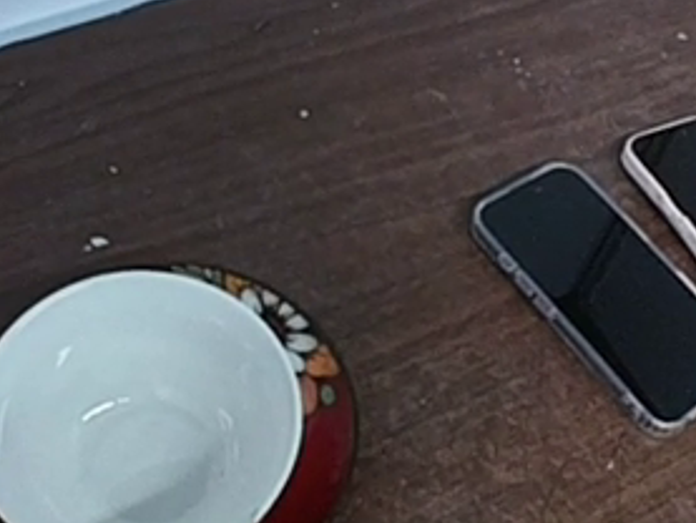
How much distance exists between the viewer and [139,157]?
17.50 inches

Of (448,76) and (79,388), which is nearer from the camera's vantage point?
(79,388)

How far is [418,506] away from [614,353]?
0.120 m

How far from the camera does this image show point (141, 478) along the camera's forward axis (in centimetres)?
31.8

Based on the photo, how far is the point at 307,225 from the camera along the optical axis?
42.6cm

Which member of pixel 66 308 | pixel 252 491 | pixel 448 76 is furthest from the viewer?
pixel 448 76

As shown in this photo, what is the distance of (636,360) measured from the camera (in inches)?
15.13

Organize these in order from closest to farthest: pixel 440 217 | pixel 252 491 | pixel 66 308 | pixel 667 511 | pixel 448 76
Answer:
pixel 252 491 → pixel 66 308 → pixel 667 511 → pixel 440 217 → pixel 448 76

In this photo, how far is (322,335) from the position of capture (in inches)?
14.42

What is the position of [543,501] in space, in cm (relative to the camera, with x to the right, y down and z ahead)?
(8.4, 10.3, 34.8)

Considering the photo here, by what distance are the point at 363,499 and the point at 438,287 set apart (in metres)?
0.114

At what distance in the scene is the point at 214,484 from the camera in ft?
1.017

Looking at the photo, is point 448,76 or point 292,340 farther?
point 448,76

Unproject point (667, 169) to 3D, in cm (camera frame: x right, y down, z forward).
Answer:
(18.1, -5.0, 45.4)

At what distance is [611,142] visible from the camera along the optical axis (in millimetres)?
480

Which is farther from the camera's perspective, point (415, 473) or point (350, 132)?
point (350, 132)

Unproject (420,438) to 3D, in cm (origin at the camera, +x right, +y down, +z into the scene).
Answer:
(3.2, 7.7, 36.2)

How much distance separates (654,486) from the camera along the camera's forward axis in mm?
354

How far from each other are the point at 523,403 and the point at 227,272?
5.79 inches

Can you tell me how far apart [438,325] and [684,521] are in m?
0.147

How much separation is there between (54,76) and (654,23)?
405mm

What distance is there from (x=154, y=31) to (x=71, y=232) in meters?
0.162

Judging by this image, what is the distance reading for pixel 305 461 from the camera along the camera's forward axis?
323mm
